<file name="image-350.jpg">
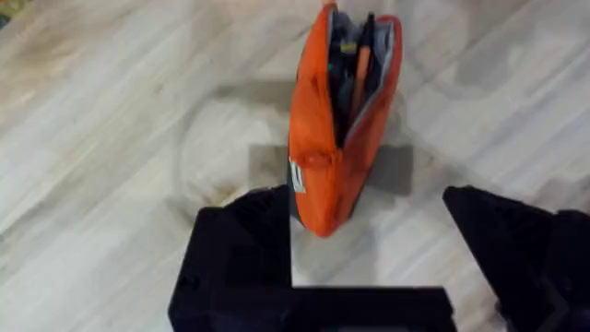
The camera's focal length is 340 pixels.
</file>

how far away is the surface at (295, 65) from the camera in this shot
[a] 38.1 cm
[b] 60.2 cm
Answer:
[a]
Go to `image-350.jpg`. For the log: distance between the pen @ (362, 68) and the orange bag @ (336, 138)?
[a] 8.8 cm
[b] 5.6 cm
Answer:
[a]
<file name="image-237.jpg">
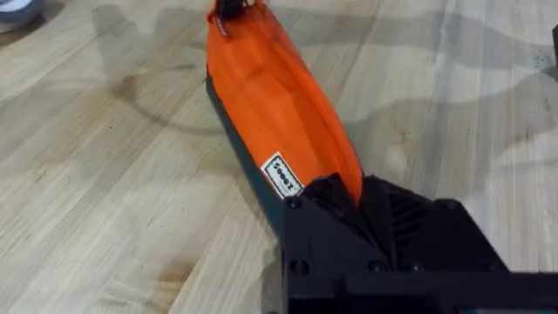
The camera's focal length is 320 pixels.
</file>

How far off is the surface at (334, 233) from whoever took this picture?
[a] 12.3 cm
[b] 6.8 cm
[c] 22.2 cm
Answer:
[a]
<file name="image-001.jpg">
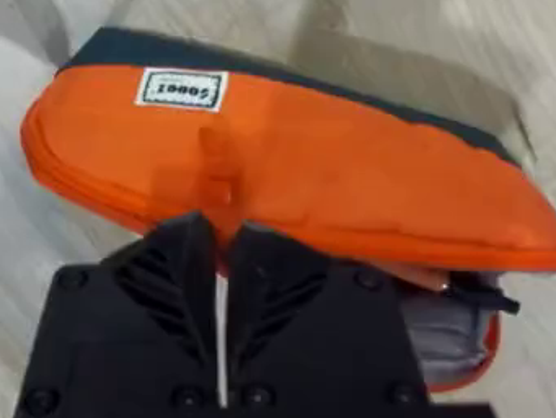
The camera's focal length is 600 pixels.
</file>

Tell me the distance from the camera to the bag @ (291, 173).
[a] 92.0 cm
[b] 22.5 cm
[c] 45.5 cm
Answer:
[b]
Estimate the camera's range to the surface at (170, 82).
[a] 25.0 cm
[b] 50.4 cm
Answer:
[a]
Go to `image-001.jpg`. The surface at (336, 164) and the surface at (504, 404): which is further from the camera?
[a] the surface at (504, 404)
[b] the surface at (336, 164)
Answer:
[a]
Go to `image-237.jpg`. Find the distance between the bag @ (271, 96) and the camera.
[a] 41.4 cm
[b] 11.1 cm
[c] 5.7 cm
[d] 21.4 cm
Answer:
[d]
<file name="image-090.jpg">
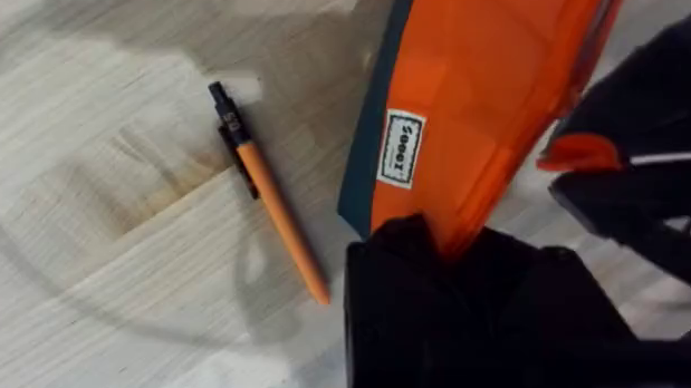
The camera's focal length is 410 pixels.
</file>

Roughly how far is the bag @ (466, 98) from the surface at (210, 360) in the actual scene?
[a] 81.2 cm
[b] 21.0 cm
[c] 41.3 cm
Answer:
[b]
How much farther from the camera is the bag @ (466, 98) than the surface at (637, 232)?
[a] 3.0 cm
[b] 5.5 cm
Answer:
[b]
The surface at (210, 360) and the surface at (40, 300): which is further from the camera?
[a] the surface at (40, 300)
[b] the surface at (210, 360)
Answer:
[b]
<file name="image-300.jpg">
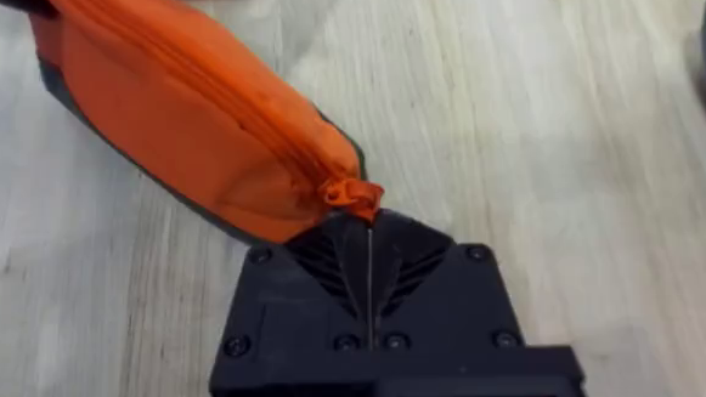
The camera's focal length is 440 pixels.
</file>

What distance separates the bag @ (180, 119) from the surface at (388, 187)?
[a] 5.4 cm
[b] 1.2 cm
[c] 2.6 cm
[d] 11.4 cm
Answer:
[d]
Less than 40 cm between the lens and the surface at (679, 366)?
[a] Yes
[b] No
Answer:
[a]
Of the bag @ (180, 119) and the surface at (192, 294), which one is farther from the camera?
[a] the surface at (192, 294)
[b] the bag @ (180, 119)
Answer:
[a]
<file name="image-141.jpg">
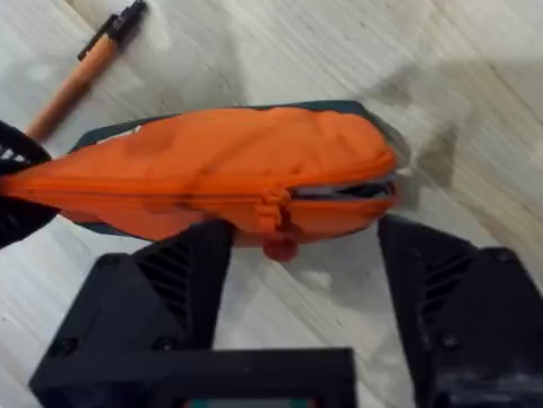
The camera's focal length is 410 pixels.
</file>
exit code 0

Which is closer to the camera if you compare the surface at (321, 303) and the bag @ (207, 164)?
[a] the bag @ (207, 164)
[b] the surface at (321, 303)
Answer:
[a]
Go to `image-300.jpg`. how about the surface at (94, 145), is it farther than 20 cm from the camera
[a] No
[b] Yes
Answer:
[b]
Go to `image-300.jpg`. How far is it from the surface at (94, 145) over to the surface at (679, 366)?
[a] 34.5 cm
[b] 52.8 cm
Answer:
[a]
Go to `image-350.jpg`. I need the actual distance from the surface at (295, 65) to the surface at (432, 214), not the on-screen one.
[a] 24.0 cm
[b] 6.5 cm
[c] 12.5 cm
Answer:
[a]
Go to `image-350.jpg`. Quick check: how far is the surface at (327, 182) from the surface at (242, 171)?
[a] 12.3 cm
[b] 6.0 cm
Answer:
[a]
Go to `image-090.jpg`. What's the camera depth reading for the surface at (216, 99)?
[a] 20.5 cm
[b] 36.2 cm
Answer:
[a]
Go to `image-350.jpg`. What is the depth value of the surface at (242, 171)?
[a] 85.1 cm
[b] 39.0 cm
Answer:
[b]
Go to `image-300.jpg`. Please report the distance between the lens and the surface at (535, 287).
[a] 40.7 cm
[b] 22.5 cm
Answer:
[b]
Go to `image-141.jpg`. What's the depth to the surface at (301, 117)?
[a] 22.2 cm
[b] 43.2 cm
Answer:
[a]
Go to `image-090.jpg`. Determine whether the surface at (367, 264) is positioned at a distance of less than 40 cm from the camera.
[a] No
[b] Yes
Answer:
[b]
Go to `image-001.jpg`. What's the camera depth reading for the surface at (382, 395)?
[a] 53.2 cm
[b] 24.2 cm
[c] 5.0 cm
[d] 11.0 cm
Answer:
[d]
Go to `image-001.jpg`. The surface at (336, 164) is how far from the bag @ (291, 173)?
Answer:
1.8 cm
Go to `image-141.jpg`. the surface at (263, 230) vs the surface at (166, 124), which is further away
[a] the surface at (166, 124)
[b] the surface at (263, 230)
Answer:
[a]
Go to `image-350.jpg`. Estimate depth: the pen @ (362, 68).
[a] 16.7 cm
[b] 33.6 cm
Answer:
[b]
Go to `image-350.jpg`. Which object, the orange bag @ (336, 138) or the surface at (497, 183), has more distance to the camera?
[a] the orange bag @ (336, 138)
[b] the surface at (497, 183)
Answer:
[b]
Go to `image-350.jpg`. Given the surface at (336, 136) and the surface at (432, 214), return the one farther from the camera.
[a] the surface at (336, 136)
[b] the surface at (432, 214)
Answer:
[b]
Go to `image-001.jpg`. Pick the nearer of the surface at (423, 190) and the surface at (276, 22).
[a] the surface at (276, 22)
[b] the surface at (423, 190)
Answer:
[b]
